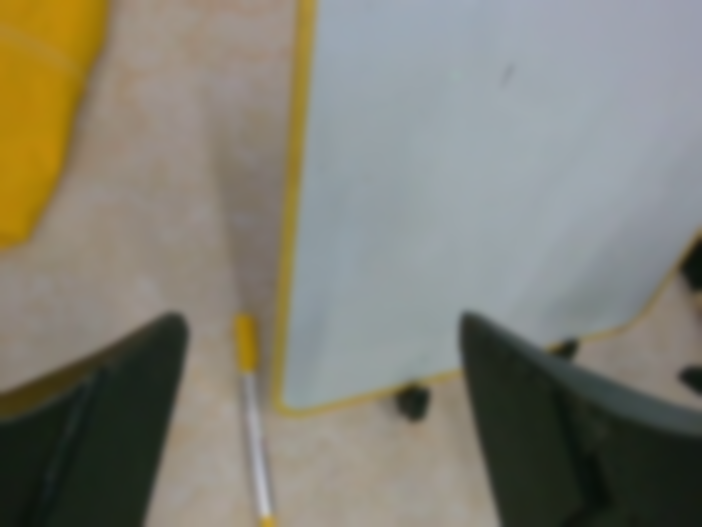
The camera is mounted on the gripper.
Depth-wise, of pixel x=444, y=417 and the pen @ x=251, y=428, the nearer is the pen @ x=251, y=428.
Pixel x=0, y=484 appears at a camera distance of 61 mm.
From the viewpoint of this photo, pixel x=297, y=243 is 230 mm away.
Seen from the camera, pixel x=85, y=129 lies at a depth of 343 mm.
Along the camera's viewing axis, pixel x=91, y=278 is 311 mm out.
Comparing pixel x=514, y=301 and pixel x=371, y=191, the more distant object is pixel x=514, y=301.
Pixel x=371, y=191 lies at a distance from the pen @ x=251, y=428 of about 184 mm.
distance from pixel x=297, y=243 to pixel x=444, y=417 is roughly 223 mm
